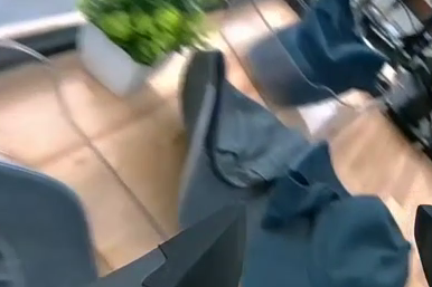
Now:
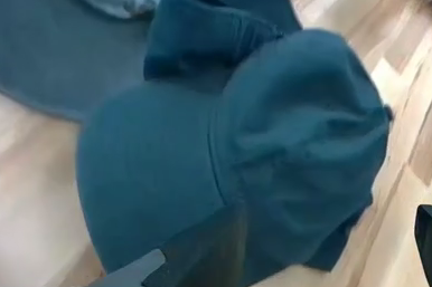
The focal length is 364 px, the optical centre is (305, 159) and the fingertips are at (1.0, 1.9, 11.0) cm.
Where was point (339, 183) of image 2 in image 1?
out of view
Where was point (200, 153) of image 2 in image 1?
[305, 282]
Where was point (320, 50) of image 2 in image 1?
[370, 211]
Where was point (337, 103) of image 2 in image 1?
[381, 243]
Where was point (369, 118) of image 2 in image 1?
[401, 252]
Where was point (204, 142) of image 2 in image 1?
[306, 274]
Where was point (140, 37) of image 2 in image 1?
[251, 197]
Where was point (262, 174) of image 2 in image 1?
out of view
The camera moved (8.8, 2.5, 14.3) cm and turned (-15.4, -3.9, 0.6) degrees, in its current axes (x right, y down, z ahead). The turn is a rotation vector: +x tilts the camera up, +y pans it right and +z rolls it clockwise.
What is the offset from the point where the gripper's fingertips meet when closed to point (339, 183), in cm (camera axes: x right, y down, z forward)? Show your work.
Same point in image 1: out of view, so can't triangulate
Estimated depth ≈ 24.8 cm
Right of the camera = (x - centre x) × depth / focal length = (339 - 305) × 24.8 / 364 = 2.3 cm
Down from the camera = (y - centre y) × depth / focal length = (183 - 159) × 24.8 / 364 = 1.6 cm
Offset = (right, down, depth) - fingertips = (2.3, 1.6, 24.8) - (1.0, 1.9, 11.0) = (1.3, -0.3, 13.8) cm
Between the fingers? no
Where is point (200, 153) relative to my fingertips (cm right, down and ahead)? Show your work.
Same point in image 1: (305, 282)
Lens distortion: small
With the camera's turn undone = (305, 282) rotated by (15.4, 3.9, -0.6) degrees = (330, 180)
Shift in x = 330 - 200 = 130 px
Pixels from centre = 330 - 305 = 25 px
Depth = (focal length × move right - pixels from centre × move ahead) / shift = (364 × 8.8 - 25 × 14.3) / 130 = (3203.2 - 357.5) / 130 = 2845.7 / 130 = 21.9 cm
Right of the camera = (x - centre x) × depth / focal length = (200 - 305) × 21.9 / 364 = -6.3 cm
Down from the camera = (y - centre y) × depth / focal length = (153 - 159) × 21.9 / 364 = -0.4 cm
Offset = (right, down, depth) - fingertips = (-6.3, -0.4, 21.9) - (1.0, 1.9, 11.0) = (-7.3, -2.3, 10.9) cm
Between the fingers? no
